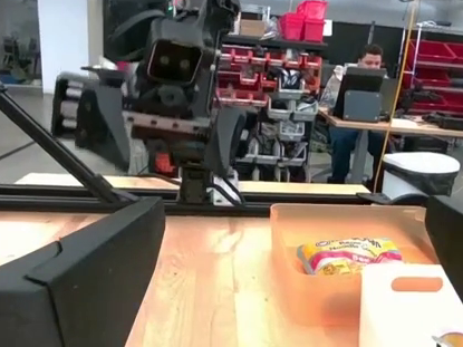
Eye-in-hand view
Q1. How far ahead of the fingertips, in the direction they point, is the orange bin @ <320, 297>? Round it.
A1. 20 cm

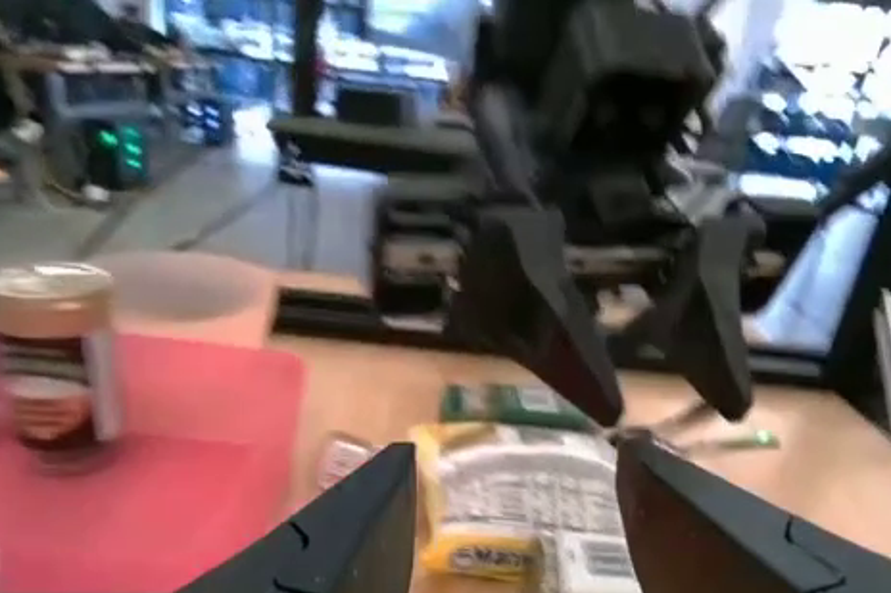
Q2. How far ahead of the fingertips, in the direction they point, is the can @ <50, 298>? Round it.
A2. 22 cm

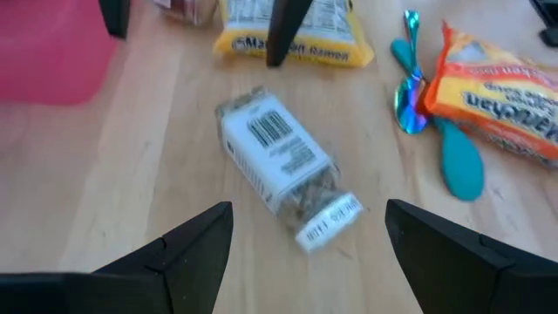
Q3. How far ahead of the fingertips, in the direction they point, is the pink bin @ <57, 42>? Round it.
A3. 9 cm

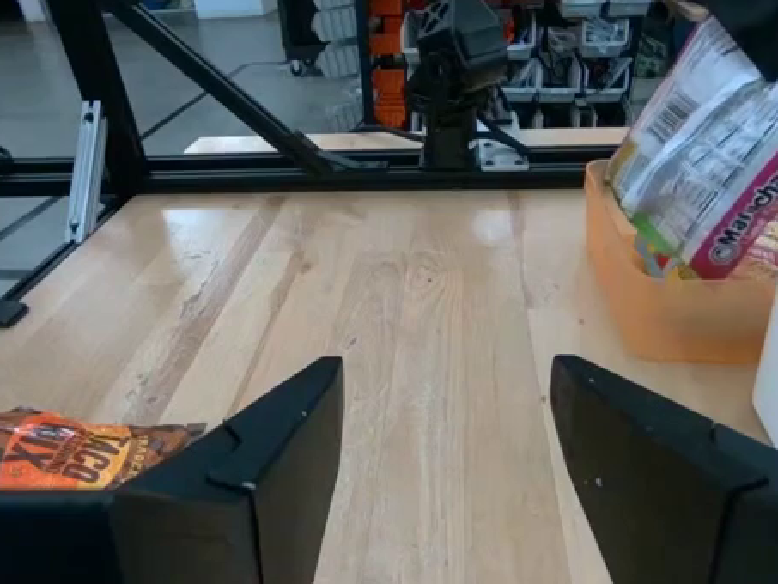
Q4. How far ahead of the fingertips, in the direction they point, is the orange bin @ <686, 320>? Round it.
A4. 21 cm

